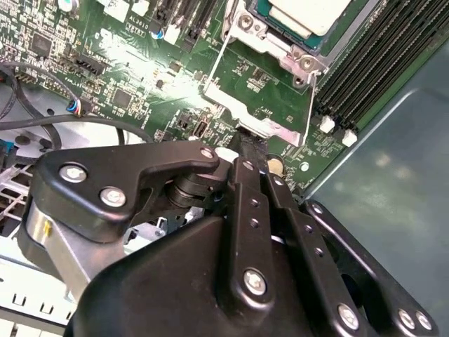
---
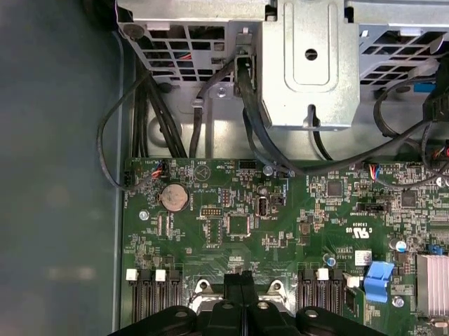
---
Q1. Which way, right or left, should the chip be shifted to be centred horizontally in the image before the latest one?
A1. Right.

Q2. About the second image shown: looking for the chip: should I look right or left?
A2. Right.

